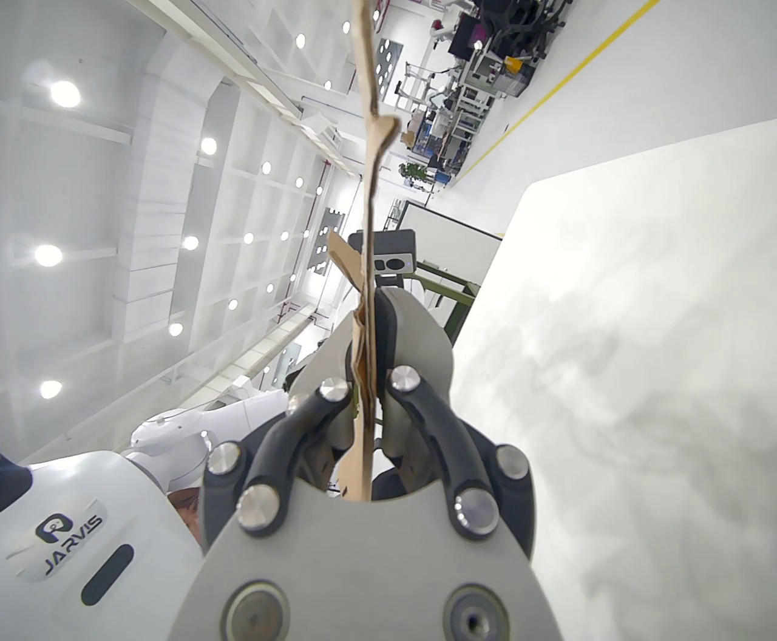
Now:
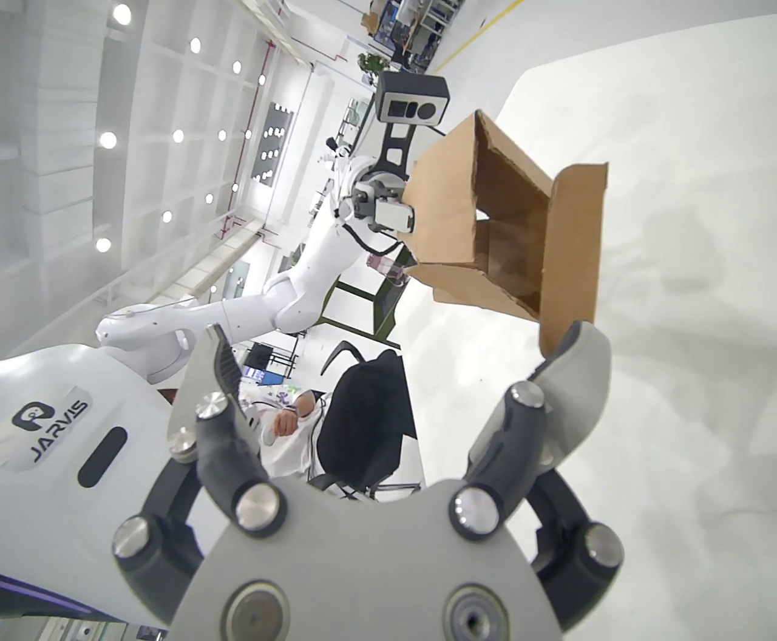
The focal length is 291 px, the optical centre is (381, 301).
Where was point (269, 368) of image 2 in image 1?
hidden
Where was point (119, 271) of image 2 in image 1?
[186, 352]
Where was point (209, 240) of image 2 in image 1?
[267, 324]
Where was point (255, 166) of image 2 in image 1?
[311, 259]
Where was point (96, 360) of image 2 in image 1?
[122, 470]
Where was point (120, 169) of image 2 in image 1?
[199, 265]
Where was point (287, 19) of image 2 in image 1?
[340, 143]
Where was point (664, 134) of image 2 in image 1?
[664, 261]
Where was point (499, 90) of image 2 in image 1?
[527, 183]
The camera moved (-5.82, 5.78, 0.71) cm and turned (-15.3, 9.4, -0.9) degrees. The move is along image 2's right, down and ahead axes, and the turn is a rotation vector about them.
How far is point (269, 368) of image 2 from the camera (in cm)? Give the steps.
Match in image 1: hidden, so can't triangulate
Depth by eye: about 535.3 cm
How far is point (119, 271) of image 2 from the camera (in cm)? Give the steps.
Match in image 1: (186, 352)
Lens distortion: too large to triangulate
Depth by eye: about 443.1 cm
